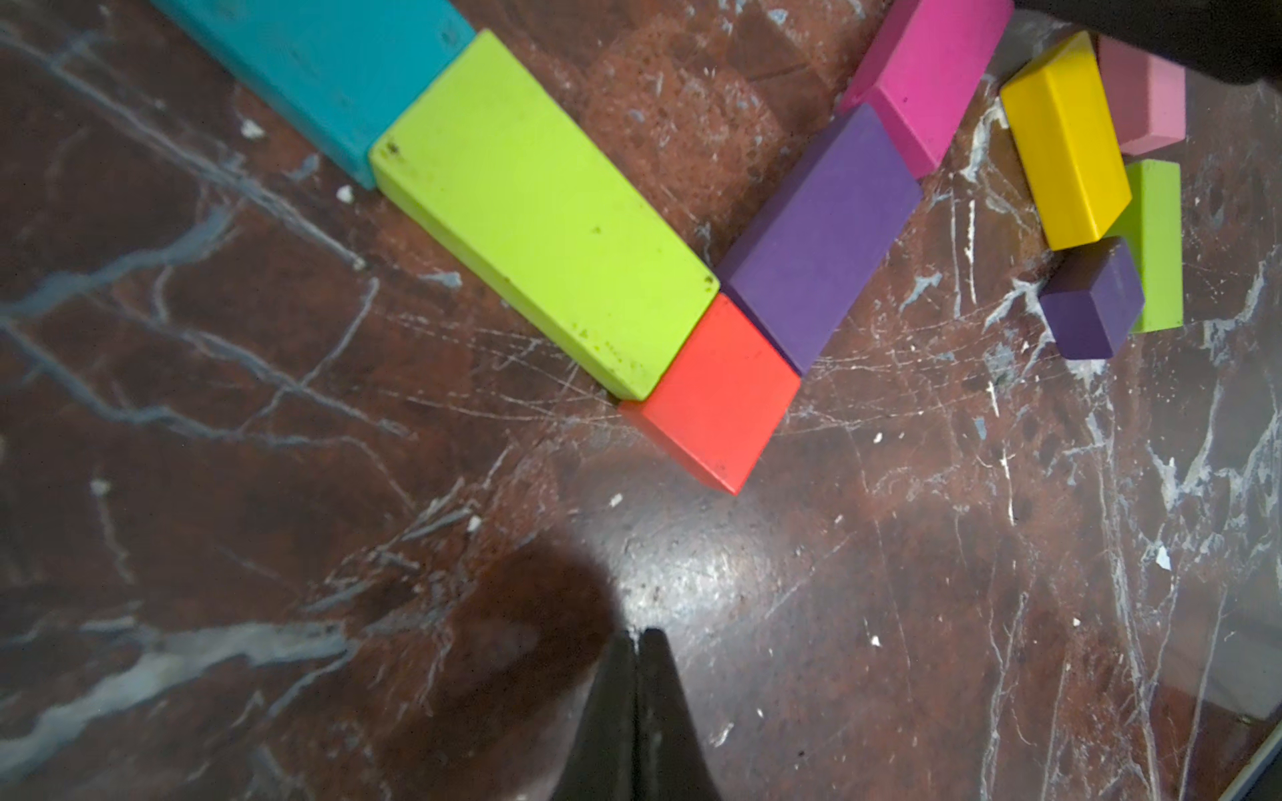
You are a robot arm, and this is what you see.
[request] To grasp the red cube located at [722, 395], what opening width is needed? A rough figure will do. Reply in plain English.
[reply] 3 centimetres
[request] Who's closer to the camera, the pink block located at [1143, 98] or the magenta block located at [929, 68]? Reply in plain English.
[reply] The magenta block is closer.
[request] I'm about to grab the purple cube located at [1093, 305]. How wide is it? A rough figure will do. Reply in plain English.
[reply] 4 centimetres
[request] Of the purple cube located at [1093, 305] and the teal block located at [325, 68], which is a longer way from the camera? Reply in plain English.
[reply] The purple cube is more distant.
